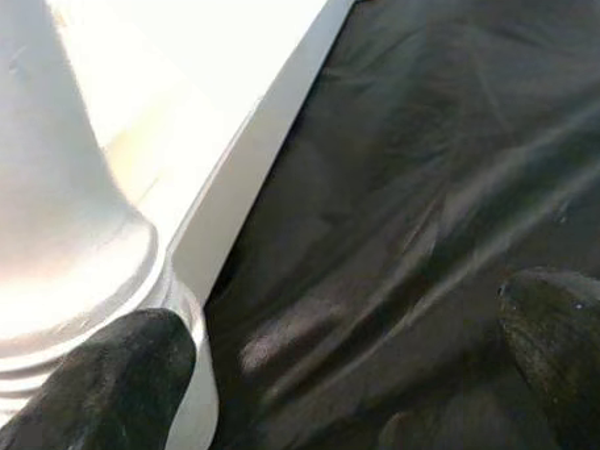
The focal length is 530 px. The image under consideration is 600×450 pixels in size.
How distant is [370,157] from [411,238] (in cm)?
6.6

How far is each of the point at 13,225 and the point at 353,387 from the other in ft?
0.35

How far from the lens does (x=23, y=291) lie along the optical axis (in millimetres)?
93

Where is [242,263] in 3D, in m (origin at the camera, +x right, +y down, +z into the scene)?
(-0.022, 0.015, 0.202)

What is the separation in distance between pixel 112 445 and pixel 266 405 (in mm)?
96

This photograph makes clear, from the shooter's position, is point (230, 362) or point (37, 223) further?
point (230, 362)

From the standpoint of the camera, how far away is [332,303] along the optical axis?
0.18 m

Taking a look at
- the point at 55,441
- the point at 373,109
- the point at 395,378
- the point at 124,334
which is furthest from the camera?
the point at 373,109

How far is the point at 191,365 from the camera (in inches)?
3.83

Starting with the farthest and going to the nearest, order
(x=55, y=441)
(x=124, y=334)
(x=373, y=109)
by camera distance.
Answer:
(x=373, y=109) → (x=124, y=334) → (x=55, y=441)

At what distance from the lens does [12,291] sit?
0.09m

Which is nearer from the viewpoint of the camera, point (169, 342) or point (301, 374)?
point (169, 342)

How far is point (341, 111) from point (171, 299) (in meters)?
0.20

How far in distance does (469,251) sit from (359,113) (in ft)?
0.39

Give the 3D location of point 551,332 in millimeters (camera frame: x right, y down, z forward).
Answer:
(40, 17, 85)

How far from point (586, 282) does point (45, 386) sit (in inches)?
3.35

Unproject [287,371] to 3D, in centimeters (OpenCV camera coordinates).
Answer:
(-0.4, 4.6, 16.3)

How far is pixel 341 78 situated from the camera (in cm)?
31.7

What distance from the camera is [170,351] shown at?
0.292 ft

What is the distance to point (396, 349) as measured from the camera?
6.44 inches

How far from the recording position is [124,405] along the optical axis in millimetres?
70

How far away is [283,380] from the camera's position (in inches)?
6.35

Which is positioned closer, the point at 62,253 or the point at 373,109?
the point at 62,253
